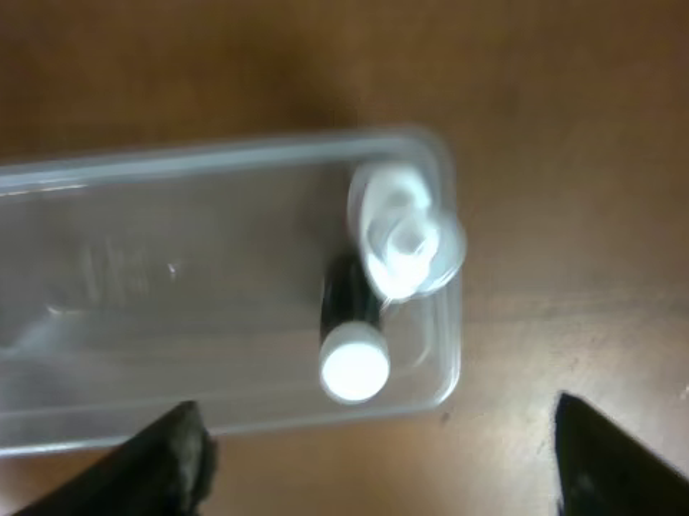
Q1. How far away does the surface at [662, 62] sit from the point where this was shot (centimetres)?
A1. ~28.2 cm

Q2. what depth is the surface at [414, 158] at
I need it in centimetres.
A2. ~29.4 cm

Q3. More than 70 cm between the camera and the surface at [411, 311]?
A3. No

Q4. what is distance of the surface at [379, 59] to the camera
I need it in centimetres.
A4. ~28.0 cm

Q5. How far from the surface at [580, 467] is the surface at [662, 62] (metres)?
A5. ~0.304 m

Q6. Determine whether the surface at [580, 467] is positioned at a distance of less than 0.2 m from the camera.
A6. Yes

